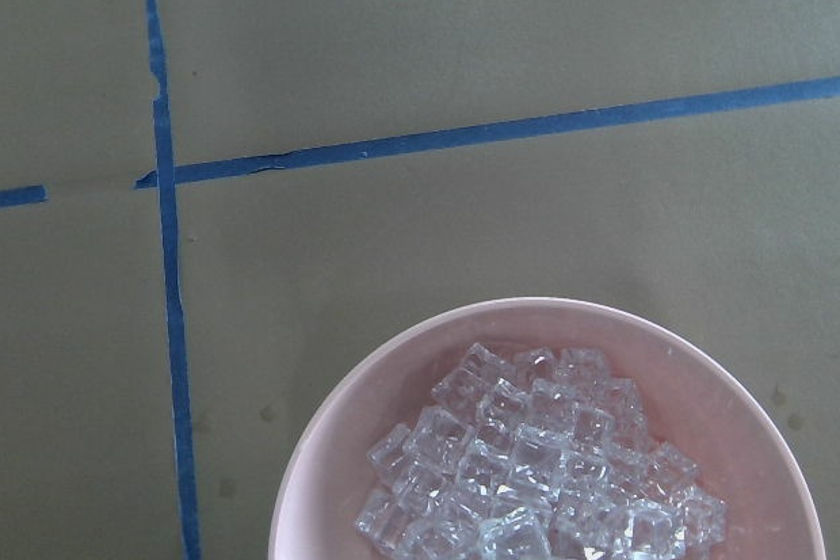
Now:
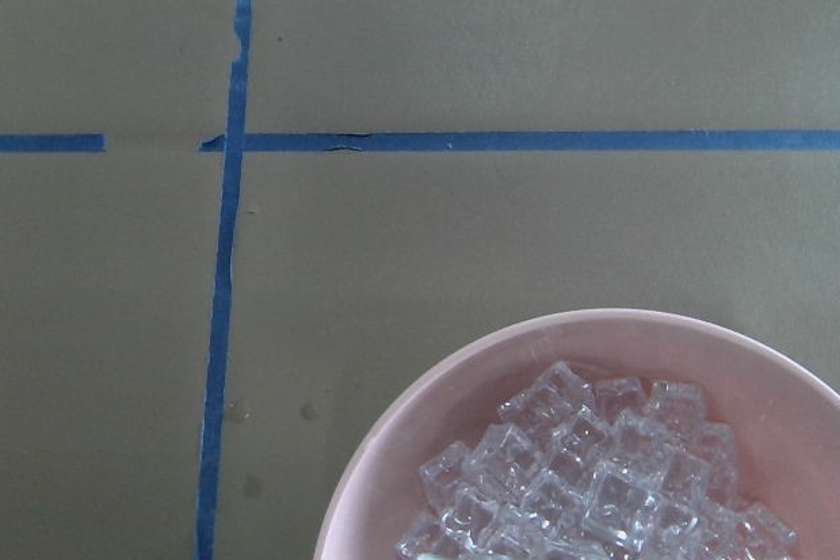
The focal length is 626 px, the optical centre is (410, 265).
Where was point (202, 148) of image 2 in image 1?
[137, 186]
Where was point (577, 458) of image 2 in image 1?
[502, 425]
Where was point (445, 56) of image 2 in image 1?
[349, 69]
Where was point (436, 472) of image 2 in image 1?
[383, 454]
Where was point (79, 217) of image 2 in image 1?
[33, 265]
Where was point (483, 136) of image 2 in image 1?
[393, 141]
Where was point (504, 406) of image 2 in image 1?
[437, 387]
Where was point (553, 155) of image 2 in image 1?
[460, 150]
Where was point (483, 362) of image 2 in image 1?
[397, 358]
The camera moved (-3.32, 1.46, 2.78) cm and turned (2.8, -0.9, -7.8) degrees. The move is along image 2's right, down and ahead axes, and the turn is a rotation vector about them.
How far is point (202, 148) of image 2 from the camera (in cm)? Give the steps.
Same point in image 1: (137, 186)
Lens distortion: small
Without the rotation = (137, 186) rotated by (-2.8, 0.9, 7.8) degrees = (161, 182)
Disparity in x = 161 - 202 = -41 px
Pixels from centre = 161 - 410 = -249 px
Depth = (focal length * move right - pixels from centre * move ahead) / disparity = (626 * (-3.32) - (-249) * 2.78) / (-41) = (-2078.32 - (-692.22)) / (-41) = -1386.1 / (-41) = 33.8 cm
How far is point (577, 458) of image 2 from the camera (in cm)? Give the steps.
Same point in image 1: (502, 425)
Lens distortion: small
Without the rotation = (502, 425) rotated by (-2.8, 0.9, 7.8) degrees = (488, 470)
Disparity in x = 488 - 577 = -89 px
Pixels from centre = 488 - 410 = 78 px
Depth = (focal length * move right - pixels from centre * move ahead) / disparity = (626 * (-3.32) - 78 * 2.78) / (-89) = (-2078.32 - 216.84) / (-89) = -2295.16 / (-89) = 25.8 cm
